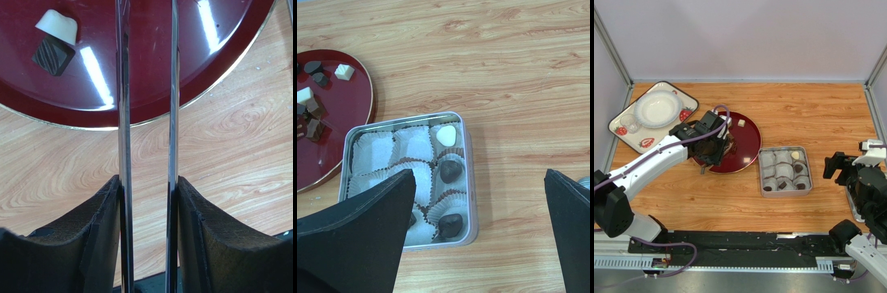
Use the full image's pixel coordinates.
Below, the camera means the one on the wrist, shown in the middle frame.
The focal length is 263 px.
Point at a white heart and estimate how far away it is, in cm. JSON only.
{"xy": [448, 135], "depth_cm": 40.3}
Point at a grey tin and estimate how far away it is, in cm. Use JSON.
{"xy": [470, 182], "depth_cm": 35.3}
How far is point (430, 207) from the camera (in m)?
0.36
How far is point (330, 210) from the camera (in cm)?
8.8
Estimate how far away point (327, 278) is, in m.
0.07
